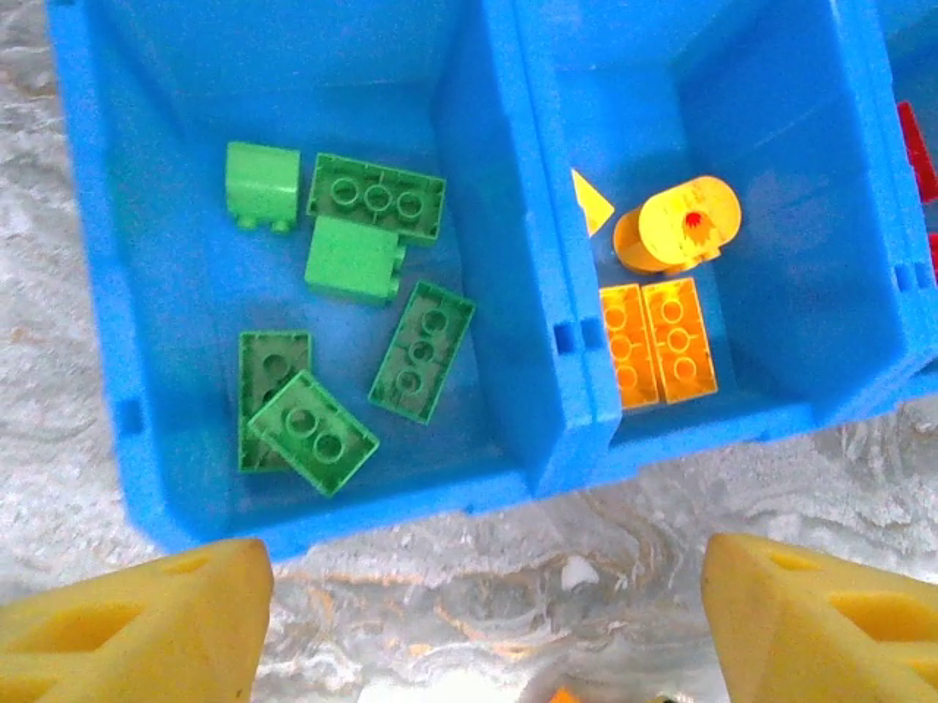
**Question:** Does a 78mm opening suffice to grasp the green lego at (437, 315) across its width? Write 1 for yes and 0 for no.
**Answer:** 1

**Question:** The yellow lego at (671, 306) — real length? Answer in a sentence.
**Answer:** I'd say 65mm.

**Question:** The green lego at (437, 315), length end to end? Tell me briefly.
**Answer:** Around 65mm long.

